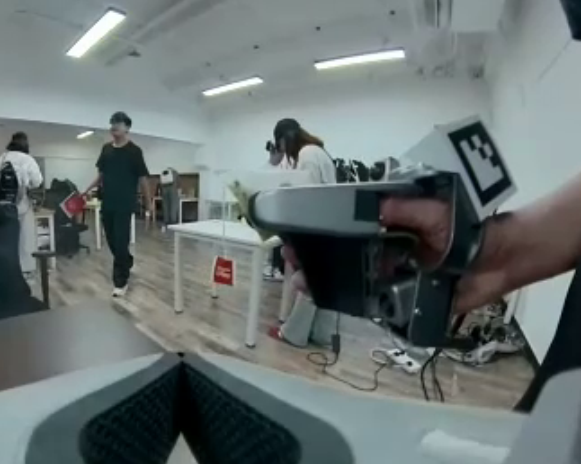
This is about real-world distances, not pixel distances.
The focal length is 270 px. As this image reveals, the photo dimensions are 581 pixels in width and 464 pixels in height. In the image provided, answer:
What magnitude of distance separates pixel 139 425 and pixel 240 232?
2.055m

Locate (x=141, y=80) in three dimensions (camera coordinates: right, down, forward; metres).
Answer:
(-2.594, -2.936, 4.131)

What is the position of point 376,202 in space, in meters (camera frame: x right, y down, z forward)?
(0.052, -0.017, 0.169)

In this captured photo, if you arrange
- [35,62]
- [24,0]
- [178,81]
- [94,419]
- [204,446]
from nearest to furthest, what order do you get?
[94,419]
[204,446]
[24,0]
[35,62]
[178,81]

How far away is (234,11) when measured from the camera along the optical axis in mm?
2971

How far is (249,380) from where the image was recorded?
90 millimetres

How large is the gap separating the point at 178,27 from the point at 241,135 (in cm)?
266.8

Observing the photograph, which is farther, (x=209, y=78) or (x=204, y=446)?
(x=209, y=78)

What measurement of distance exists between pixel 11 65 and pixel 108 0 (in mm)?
1780

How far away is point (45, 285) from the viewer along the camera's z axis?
1031mm

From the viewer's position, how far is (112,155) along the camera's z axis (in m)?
2.091

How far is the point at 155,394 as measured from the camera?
0.079 metres

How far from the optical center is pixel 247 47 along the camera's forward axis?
3.850 metres

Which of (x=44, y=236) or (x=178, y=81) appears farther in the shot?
(x=178, y=81)

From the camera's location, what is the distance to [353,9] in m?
3.054

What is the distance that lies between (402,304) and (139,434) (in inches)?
6.52

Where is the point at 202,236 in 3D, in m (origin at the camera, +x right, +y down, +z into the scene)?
(-0.663, 0.037, 2.011)

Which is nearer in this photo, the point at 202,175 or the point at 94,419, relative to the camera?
the point at 94,419

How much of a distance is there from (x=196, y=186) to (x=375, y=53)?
4452 mm

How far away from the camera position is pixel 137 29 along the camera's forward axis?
2.948m

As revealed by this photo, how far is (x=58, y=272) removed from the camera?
2468 millimetres

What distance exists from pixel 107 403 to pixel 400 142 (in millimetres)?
5314

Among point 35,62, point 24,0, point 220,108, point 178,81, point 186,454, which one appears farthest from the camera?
point 220,108
